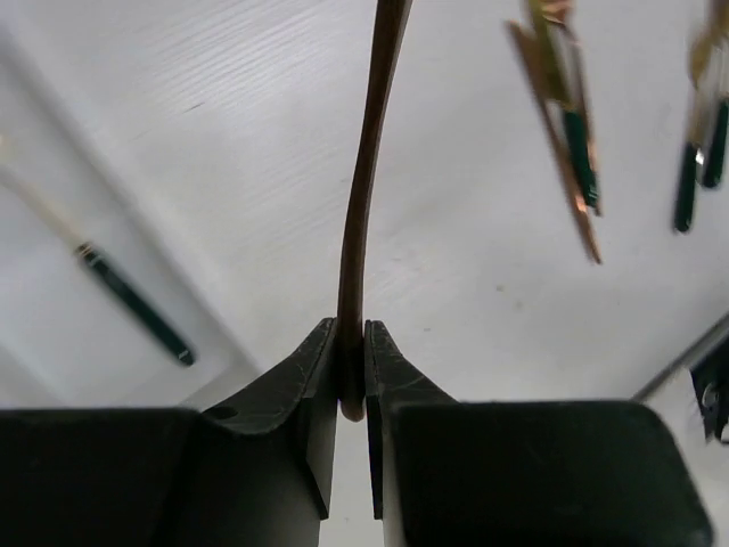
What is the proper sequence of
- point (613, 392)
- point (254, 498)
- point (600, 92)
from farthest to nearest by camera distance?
point (613, 392), point (600, 92), point (254, 498)

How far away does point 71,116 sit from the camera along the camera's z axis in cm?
22.2

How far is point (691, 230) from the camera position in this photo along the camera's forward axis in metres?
0.438

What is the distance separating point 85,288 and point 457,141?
0.250 metres

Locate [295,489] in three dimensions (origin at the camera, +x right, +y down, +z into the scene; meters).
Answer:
(-0.011, 0.033, 0.069)

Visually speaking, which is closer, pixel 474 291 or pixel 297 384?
pixel 297 384

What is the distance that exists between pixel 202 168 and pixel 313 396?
0.672 feet

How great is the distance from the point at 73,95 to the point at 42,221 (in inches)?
2.59

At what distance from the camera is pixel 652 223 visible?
1.353 feet

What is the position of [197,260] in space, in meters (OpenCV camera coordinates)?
(-0.100, -0.012, 0.262)

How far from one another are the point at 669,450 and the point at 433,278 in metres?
0.300

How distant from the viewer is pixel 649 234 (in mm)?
414

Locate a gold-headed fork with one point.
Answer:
(365,194)

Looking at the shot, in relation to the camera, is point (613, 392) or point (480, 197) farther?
point (613, 392)

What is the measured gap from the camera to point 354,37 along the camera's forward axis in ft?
0.883

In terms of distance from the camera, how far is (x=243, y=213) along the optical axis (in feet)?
0.876

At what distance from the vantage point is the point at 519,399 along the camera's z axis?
15.64 inches

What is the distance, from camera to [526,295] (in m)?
0.371
